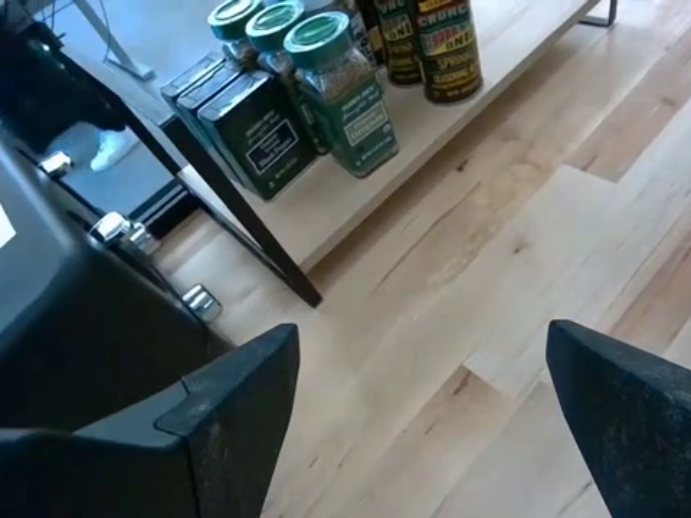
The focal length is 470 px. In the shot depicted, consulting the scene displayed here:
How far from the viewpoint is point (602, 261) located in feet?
0.984

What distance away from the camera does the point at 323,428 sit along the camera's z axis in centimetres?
30.0

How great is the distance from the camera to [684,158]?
324 mm

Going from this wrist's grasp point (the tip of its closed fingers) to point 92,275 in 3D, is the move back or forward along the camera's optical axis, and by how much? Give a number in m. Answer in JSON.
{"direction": "forward", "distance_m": 0.109}

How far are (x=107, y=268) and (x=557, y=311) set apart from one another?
25.9 centimetres

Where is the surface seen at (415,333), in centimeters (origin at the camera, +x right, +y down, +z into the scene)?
(4.8, 5.1, 31.8)

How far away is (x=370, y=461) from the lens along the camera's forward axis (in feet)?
0.908

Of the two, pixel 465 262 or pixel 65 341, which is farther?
pixel 465 262

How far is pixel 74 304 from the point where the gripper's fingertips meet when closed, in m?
0.168

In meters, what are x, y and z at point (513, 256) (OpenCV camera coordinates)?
(0.120, -0.002, 0.326)

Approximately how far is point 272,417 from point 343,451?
0.217 m

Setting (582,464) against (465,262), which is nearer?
(582,464)

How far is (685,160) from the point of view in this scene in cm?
32.3

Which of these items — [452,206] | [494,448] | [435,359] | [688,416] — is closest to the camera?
[688,416]

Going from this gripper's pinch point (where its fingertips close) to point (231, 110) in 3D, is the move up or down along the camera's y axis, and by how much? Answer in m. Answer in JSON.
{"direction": "up", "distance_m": 0.121}

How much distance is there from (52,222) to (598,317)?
0.308 meters

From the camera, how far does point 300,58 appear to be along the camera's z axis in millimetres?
291

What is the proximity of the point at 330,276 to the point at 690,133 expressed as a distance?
0.297 meters

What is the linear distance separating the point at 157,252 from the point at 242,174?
0.156 metres

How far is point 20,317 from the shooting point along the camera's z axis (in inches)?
7.87

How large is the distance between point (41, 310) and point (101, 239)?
6.8 centimetres

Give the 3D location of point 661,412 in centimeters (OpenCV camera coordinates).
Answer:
(4.7, 2.3, 6.5)

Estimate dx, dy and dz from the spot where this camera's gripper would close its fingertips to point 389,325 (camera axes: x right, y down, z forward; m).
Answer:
(0.014, 0.027, 0.220)

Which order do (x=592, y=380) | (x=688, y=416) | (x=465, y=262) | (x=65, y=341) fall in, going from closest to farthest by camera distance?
(x=688, y=416)
(x=592, y=380)
(x=65, y=341)
(x=465, y=262)

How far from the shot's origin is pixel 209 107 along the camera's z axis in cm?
33.4

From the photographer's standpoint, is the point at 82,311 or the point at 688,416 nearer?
the point at 688,416

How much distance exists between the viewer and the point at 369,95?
31.8 cm
